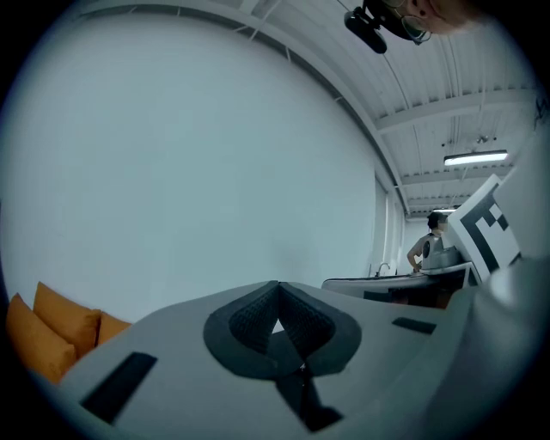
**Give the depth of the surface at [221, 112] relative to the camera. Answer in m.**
Looks like 0.475 meters.

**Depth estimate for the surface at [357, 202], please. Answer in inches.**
I'd say 42.7 inches.

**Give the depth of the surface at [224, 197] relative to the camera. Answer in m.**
About 0.503 meters.

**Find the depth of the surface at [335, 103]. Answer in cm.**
Depth: 99.2 centimeters.

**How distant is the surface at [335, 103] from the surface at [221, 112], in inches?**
47.6 inches

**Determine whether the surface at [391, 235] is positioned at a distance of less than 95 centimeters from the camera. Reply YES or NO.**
NO

